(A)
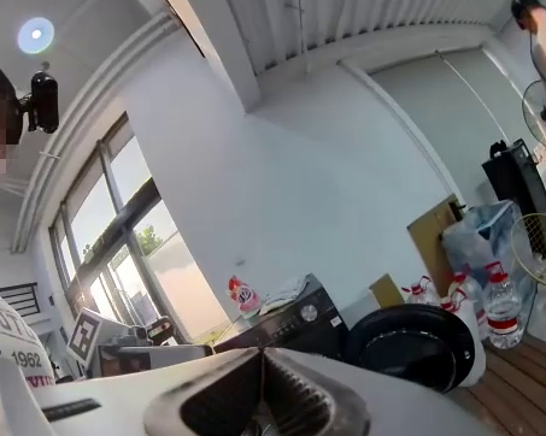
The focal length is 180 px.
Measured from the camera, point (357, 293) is 1.30 m away.
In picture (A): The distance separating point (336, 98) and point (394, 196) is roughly 1.06 m.
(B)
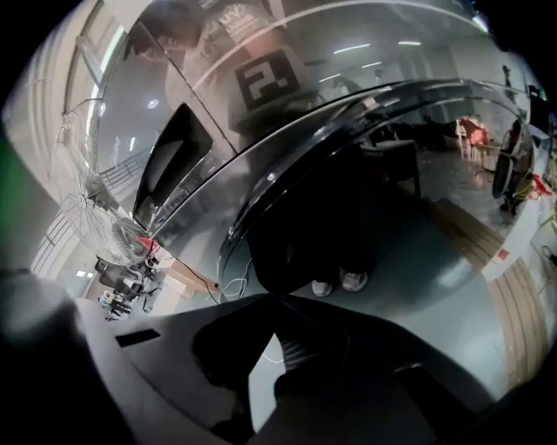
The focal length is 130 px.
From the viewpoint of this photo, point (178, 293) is 1.33 m away.
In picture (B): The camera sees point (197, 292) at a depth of 1.15 m.
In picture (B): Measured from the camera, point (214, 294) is 1.00 m away.
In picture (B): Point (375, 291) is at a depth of 0.26 m.
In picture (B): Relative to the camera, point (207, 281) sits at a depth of 0.95 m.
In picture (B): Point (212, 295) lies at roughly 1.00 m from the camera.
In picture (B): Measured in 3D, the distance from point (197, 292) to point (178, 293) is 0.50 m.
